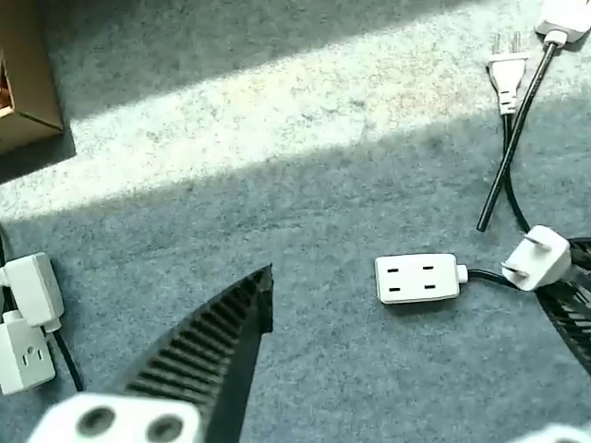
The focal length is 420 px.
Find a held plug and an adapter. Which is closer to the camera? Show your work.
Held plug: pixel (534, 260), depth ~ 14.9 cm
Adapter: pixel (23, 324), depth ~ 29.6 cm
Depths: 14.9 < 29.6
Closer: held plug
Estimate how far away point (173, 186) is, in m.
0.304
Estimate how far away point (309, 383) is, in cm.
28.3
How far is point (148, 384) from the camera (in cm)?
8.3
